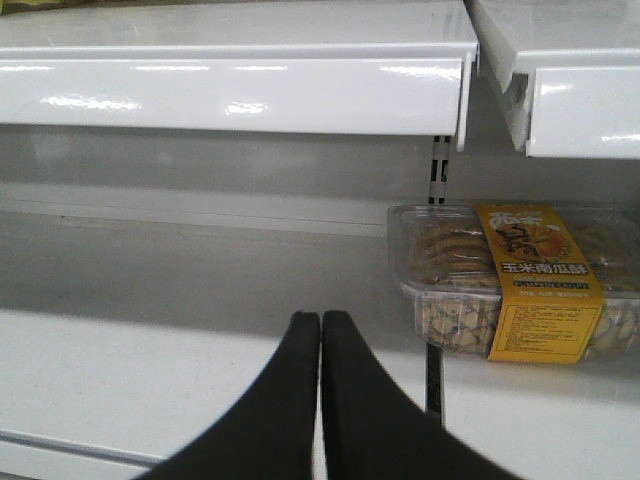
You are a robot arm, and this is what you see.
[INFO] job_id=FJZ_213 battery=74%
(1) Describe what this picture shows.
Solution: A black gripper points toward a mostly empty white shelf with a clear plastic box of baked treats on its right side.
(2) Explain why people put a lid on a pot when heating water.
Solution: A lid traps heat and steam, so the water boils sooner.
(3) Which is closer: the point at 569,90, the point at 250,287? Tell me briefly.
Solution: The point at 569,90 is nearer.
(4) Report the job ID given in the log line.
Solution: The job ID is FJZ_213.
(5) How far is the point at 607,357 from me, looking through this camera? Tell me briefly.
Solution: Roughly 436 millimeters.
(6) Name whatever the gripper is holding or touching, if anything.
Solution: Nothing visible
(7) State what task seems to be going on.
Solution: Picking or stocking shelf goods
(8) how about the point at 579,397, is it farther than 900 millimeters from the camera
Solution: Nope
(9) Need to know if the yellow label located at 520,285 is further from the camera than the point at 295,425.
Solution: Yep
